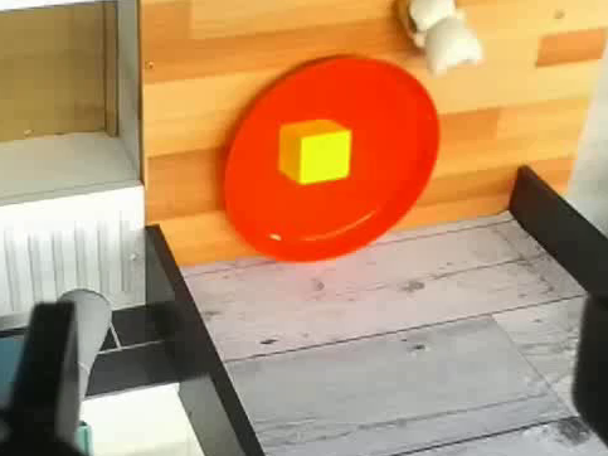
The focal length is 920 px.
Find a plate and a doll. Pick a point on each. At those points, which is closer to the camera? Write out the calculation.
Plate: pixel (339, 223), depth: about 80.0 cm
Doll: pixel (446, 33), depth: about 71.6 cm
Compare the depths: 71.6 < 80.0
Closer: doll
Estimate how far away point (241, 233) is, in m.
0.77
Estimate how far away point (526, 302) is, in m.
0.77
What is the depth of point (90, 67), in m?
0.77
